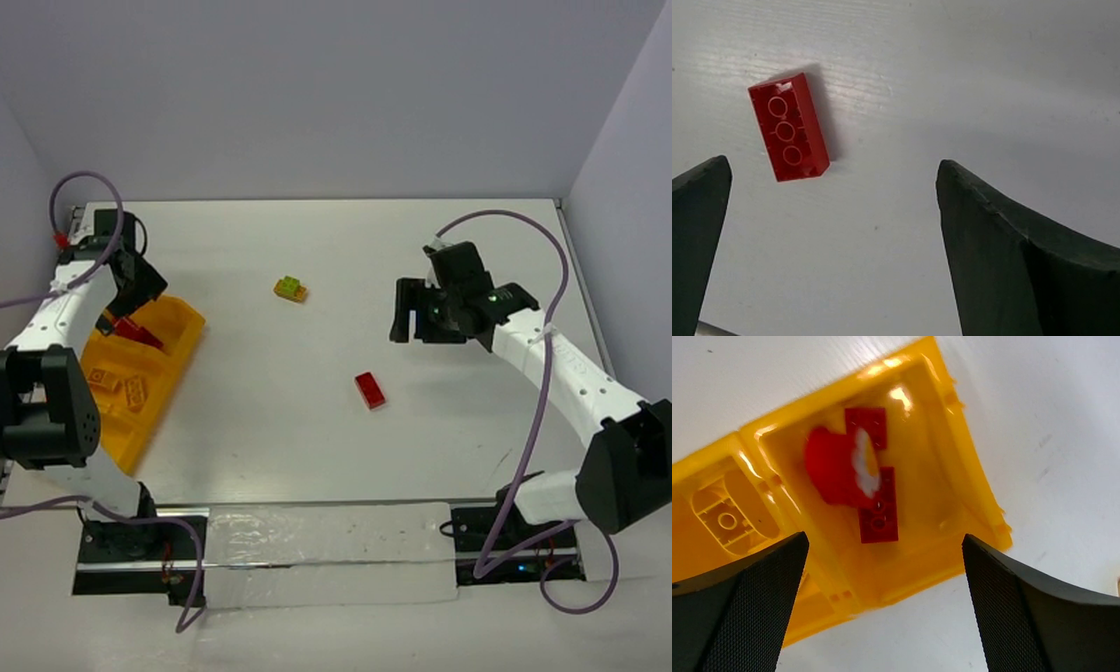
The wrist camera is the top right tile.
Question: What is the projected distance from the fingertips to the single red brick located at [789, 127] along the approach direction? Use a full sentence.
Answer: The remaining forward travel before the fingers are even with the single red brick located at [789, 127] is 91 millimetres.

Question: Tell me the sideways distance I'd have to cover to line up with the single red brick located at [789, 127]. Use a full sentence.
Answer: The horizontal offset in the image from the tool tip to the single red brick located at [789, 127] is 31 millimetres left.

